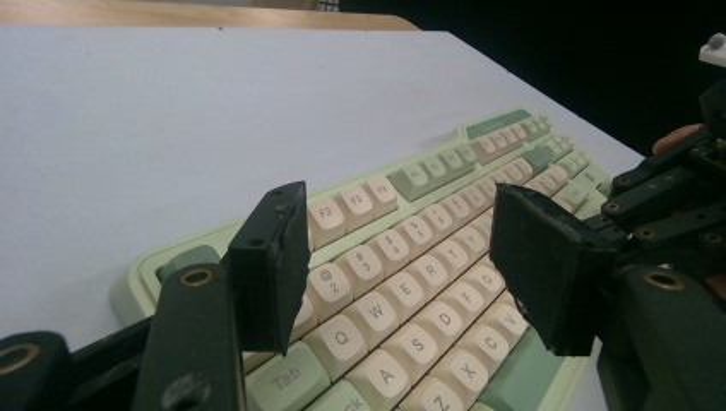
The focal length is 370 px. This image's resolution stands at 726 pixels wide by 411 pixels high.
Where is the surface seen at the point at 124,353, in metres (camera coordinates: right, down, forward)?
(-0.041, 0.025, 0.063)

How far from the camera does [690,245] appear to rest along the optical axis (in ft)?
0.53

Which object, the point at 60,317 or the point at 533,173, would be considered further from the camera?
the point at 533,173

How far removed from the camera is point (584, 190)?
0.28 metres

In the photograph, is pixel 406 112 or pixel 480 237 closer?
pixel 480 237

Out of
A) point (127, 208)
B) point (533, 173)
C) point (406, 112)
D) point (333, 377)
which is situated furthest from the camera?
point (406, 112)

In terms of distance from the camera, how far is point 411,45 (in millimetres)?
494

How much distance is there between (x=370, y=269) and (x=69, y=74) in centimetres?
22.8

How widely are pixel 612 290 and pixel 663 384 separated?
0.02 meters

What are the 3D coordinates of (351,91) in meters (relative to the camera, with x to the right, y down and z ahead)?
(-0.010, -0.104, 0.339)

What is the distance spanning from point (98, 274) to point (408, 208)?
0.14m

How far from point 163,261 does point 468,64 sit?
0.50m

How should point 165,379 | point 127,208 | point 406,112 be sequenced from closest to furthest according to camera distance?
point 165,379 < point 127,208 < point 406,112

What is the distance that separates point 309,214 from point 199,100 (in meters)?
0.15

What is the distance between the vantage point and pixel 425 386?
130mm

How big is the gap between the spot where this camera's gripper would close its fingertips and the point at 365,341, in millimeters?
52

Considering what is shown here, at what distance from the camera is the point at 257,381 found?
0.11m

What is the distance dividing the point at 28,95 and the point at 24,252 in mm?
113

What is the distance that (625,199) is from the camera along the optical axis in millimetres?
186

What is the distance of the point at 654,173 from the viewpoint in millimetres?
192

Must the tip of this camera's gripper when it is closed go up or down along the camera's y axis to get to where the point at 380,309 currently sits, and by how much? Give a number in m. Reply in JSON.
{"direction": "down", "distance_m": 0.038}

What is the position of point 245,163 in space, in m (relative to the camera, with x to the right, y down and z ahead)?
(-0.071, -0.026, 0.224)

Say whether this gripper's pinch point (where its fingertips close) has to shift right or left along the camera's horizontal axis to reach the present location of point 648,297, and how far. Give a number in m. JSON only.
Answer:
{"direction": "right", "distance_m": 0.035}

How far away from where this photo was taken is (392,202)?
18.6 cm

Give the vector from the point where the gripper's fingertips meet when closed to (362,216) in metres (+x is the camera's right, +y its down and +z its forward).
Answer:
(-0.010, 0.003, 0.060)

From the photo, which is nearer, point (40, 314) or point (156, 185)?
point (40, 314)

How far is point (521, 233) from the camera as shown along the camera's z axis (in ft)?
0.28
